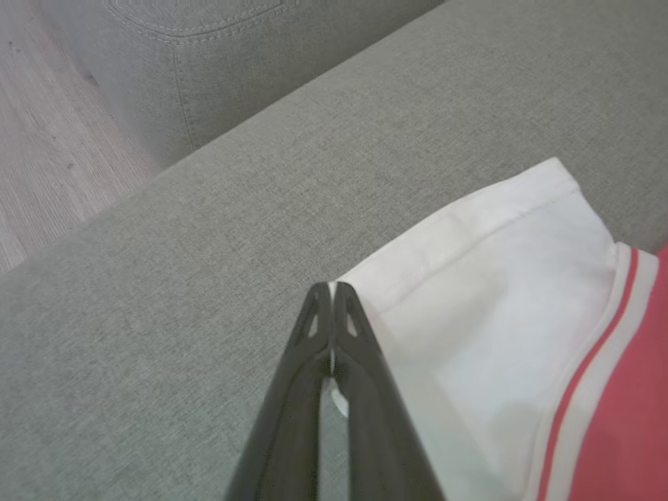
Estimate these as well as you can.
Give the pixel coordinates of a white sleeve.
(497, 278)
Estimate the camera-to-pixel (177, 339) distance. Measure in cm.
14.5
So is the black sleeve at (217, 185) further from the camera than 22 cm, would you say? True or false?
black sleeve not found
